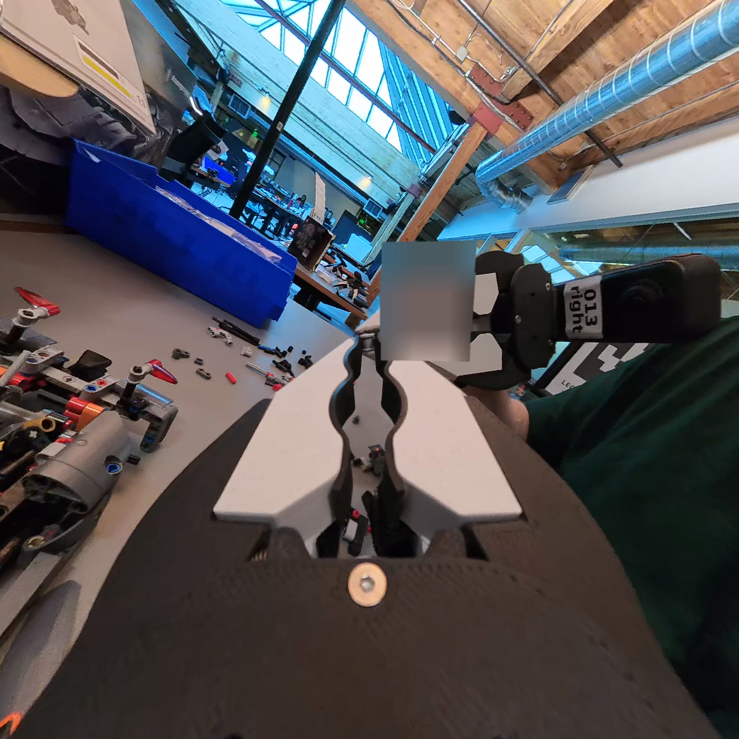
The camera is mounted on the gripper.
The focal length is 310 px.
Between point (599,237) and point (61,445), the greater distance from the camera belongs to point (599,237).
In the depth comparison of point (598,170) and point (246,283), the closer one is point (246,283).
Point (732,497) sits 224 millimetres from the camera.
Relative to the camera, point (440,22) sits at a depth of 3262 millimetres.
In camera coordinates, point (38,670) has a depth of 107 millimetres.
